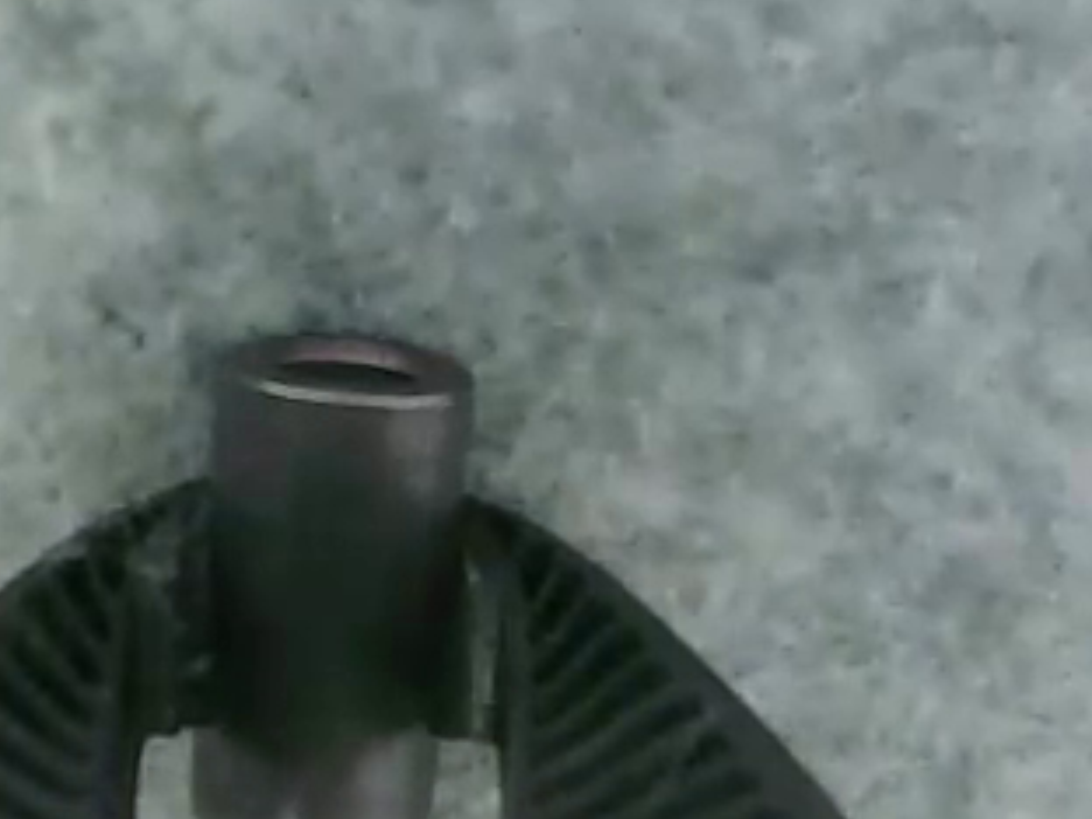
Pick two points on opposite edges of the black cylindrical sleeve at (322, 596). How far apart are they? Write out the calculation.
True size ~ 1.8 cm
Endpoints: (212, 591), (463, 603)
Size in pixels = sqrt((463 - 212)**2 + (603 - 591)**2) = 251 px
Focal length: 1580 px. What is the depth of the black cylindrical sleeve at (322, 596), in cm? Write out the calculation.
Distance from the camera = focal length * true size / size in pixels = 1580 * 1.8 / 251 = 11.3 cm
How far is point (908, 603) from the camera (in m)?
0.122
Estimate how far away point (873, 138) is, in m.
0.115
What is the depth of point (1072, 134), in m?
0.115
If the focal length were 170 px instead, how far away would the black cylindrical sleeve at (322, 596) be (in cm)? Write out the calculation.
Distance from the camera = focal length * true size / size in pixels = 170 * 1.8 / 251 = 1.2 cm
